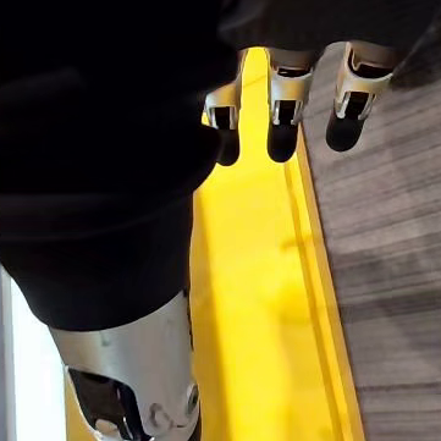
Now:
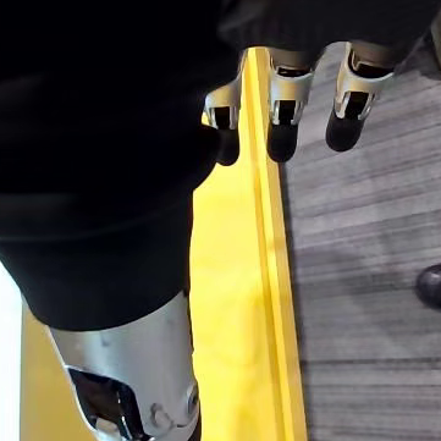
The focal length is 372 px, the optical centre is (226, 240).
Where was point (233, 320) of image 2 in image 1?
[284, 356]
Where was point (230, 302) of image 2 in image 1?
[278, 337]
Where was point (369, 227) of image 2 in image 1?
[411, 243]
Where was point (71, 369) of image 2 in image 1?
on the gripper
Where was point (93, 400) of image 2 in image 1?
on the gripper
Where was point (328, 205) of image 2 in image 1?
[364, 223]
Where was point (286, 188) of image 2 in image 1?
[318, 208]
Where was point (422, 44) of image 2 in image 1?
out of view
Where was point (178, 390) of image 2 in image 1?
on the gripper
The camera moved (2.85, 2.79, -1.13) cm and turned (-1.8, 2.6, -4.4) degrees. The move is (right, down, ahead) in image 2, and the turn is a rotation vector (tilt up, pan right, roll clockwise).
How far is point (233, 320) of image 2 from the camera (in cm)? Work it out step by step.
Same point in image 1: (284, 356)
Lens distortion: small
Corrected for the turn = (284, 356) rotated by (1.8, -2.6, 4.4) degrees = (258, 346)
Disparity in y = 346 - 320 = 26 px
Pixels from centre = 346 - 240 = 106 px
Depth = (focal length · move down - pixels from centre · move ahead) / disparity = (372 · 2.79 - 106 · (-1.13)) / 26 = (1037.88 - (-119.78)) / 26 = 1157.66 / 26 = 44.5 cm
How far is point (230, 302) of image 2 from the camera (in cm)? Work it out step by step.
Same point in image 1: (278, 337)
Lens distortion: small
Corrected for the turn = (278, 337) rotated by (1.8, -2.6, 4.4) degrees = (254, 327)
Disparity in y = 327 - 302 = 25 px
Pixels from centre = 327 - 240 = 87 px
Depth = (focal length · move down - pixels from centre · move ahead) / disparity = (372 · 2.79 - 87 · (-1.13)) / 25 = (1037.88 - (-98.31)) / 25 = 1136.19 / 25 = 45.4 cm
